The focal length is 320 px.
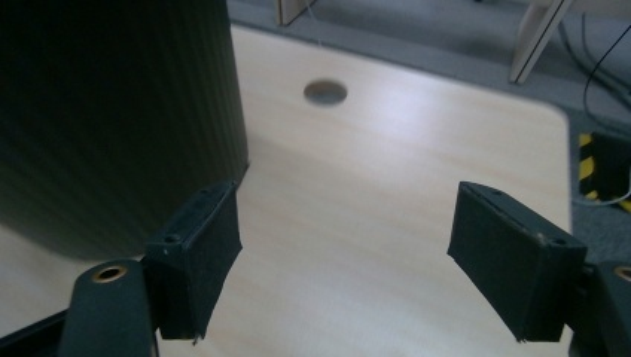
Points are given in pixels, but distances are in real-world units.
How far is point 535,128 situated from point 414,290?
22.9 centimetres

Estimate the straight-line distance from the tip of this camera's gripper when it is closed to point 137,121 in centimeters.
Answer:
11.3

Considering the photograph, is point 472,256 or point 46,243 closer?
point 472,256

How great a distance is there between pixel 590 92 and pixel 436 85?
151.0 centimetres

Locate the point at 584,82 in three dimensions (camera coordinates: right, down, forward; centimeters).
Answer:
(121.8, -43.7, 145.4)

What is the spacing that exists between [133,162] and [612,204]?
137.9 centimetres

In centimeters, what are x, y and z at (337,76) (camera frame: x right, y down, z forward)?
(2.6, -12.2, 38.5)

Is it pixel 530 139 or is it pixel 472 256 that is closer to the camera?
pixel 472 256

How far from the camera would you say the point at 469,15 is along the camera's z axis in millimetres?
1851

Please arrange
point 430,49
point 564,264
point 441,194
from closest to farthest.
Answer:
point 564,264 < point 441,194 < point 430,49

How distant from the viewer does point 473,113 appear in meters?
0.344

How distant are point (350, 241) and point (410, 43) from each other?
163.9 centimetres

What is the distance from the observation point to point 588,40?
164.9cm

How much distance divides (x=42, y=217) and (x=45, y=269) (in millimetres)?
86

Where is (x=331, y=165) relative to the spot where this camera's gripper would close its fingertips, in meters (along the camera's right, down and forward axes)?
(0.006, -0.018, 0.186)

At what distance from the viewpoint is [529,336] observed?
7.2 centimetres

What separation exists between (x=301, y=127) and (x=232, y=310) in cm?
18.5

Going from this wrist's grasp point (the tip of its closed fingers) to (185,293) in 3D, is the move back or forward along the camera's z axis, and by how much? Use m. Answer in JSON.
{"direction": "back", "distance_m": 0.044}

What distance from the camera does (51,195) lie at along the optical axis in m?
0.165

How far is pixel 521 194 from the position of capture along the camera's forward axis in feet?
0.916

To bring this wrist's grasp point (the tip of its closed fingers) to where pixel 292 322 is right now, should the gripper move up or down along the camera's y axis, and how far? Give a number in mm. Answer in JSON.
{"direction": "down", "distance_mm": 89}

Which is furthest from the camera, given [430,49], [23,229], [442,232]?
[430,49]

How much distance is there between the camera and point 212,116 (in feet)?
0.677

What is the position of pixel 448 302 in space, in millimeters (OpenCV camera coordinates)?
(92, 85, 222)

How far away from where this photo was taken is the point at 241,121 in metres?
0.263

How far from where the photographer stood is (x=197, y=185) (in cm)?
22.6

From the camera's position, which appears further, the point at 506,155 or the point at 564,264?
the point at 506,155
